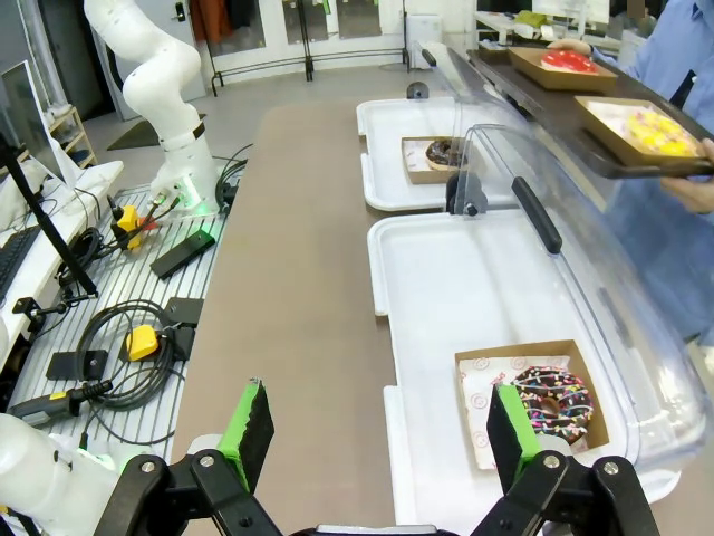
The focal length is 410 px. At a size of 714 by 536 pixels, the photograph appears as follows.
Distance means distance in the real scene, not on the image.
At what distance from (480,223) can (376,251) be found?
173 millimetres

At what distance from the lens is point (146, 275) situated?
2.651ft

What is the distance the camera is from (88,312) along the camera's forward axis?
0.737 metres

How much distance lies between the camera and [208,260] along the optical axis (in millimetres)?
827

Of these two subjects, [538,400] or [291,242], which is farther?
[291,242]

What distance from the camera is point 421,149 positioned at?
0.771 metres

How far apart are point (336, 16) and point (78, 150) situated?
9.015 ft

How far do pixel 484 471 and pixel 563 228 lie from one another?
0.786 ft

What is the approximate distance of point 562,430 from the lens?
1.090 feet

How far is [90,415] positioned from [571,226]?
0.755m

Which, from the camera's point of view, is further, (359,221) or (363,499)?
(359,221)

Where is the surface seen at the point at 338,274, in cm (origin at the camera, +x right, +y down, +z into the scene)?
(-3.4, -0.4, 56.0)

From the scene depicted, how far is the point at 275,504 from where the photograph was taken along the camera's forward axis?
13.65 inches

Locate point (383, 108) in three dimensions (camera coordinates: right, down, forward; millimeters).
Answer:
(49, -406, 921)

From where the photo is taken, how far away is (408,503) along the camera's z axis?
1.059 ft

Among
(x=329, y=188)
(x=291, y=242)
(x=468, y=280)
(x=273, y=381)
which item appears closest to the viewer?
(x=273, y=381)

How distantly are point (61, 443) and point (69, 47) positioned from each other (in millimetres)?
5463

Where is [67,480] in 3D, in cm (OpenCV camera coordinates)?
(-35.5, 24.5, 34.8)

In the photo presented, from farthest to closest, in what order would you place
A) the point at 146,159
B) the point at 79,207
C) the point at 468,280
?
the point at 146,159, the point at 79,207, the point at 468,280

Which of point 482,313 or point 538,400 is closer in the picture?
point 538,400

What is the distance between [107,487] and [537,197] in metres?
0.637

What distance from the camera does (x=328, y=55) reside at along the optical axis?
373.3cm

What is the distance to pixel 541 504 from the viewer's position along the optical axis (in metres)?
0.070
